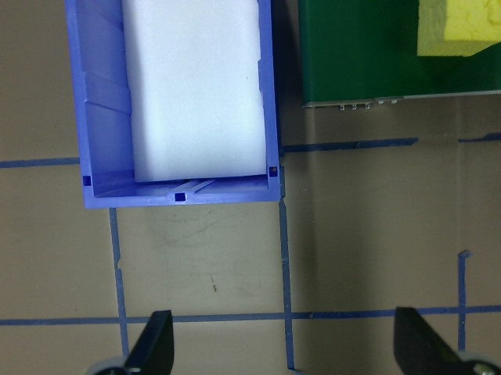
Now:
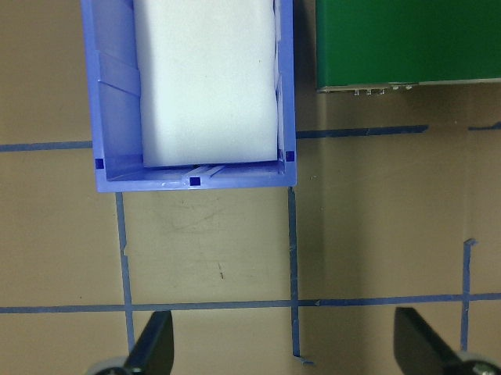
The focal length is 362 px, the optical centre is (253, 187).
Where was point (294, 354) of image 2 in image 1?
[289, 367]
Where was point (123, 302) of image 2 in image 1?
[117, 315]
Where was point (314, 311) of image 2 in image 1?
[307, 324]
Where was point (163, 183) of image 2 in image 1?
[149, 199]
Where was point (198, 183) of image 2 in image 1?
[183, 199]
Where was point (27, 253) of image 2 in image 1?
[25, 267]
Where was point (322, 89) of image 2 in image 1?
[308, 105]
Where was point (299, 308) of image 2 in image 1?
[293, 320]
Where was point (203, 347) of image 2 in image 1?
[197, 360]
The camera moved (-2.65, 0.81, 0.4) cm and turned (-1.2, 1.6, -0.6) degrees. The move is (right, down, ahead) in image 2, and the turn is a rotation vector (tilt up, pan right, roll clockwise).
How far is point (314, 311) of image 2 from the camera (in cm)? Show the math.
In image 1: (307, 324)
Lens distortion: small
Without the rotation = (307, 324) rotated by (1.2, -1.6, 0.6) degrees = (295, 315)
Parallax in x = 295 - 314 = -19 px
Pixels from centre = 295 - 253 = 42 px
Depth = (focal length * move right - pixels from centre * move ahead) / parallax = (362 * (-2.65) - 42 * 0.4) / (-19) = (-959.3 - 16.8) / (-19) = -976.1 / (-19) = 51.4 cm
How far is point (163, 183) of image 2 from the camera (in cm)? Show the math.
In image 1: (149, 199)
Lens distortion: small
Without the rotation = (149, 199) rotated by (1.2, -1.6, 0.6) degrees = (138, 190)
Parallax in x = 138 - 163 = -25 px
Pixels from centre = 138 - 253 = -115 px
Depth = (focal length * move right - pixels from centre * move ahead) / parallax = (362 * (-2.65) - (-115) * 0.4) / (-25) = (-959.3 - (-46)) / (-25) = -913.3 / (-25) = 36.5 cm
